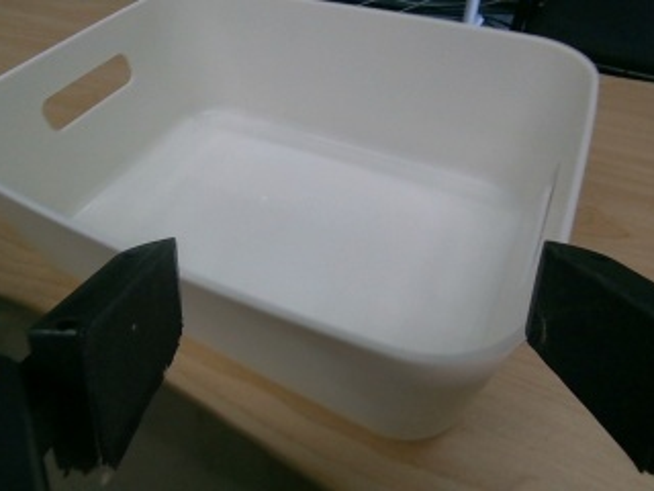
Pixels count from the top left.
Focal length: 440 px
- bin (x, y): 305,215
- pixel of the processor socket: Not found.
- further back: pixel 317,191 or pixel 409,318: pixel 317,191
